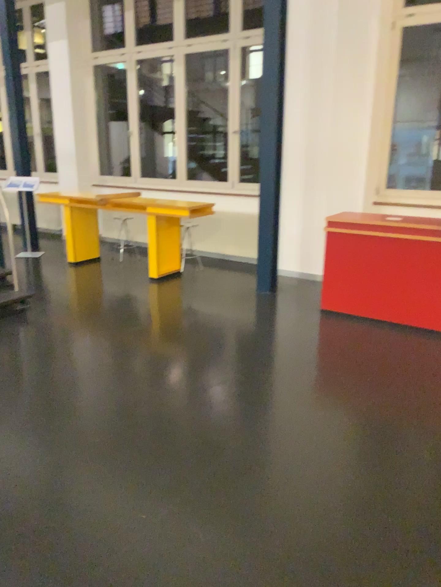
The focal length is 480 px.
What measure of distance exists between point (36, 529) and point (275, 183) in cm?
384

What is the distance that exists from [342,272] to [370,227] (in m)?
0.48

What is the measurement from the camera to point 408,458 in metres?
2.37

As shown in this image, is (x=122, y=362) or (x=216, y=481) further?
(x=122, y=362)

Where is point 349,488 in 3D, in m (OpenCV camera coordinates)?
(0.58, 0.90, 2.15)

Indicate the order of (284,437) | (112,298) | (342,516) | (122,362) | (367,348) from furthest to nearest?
(112,298) > (367,348) > (122,362) > (284,437) > (342,516)

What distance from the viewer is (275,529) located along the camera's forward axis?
1.91m

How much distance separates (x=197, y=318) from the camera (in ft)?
13.9

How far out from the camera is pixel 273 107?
15.5 feet

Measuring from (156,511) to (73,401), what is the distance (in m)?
1.09

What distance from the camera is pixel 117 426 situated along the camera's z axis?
8.59 feet

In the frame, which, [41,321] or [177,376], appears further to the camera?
[41,321]

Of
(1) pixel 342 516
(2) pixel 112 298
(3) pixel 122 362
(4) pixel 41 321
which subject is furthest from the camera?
(2) pixel 112 298

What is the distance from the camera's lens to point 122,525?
1932mm

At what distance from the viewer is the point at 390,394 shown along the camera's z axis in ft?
9.76

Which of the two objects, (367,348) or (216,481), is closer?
(216,481)

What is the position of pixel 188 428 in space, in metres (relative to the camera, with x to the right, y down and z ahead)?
(-0.17, 0.76, 2.61)

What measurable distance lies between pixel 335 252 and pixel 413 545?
285 centimetres

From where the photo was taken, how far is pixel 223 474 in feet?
7.36

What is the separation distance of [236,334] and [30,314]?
6.25 ft

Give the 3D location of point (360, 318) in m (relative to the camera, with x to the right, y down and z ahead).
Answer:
(1.25, 0.28, 4.29)

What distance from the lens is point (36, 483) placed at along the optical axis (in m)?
2.16

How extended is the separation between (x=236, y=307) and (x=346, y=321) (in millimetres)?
1003
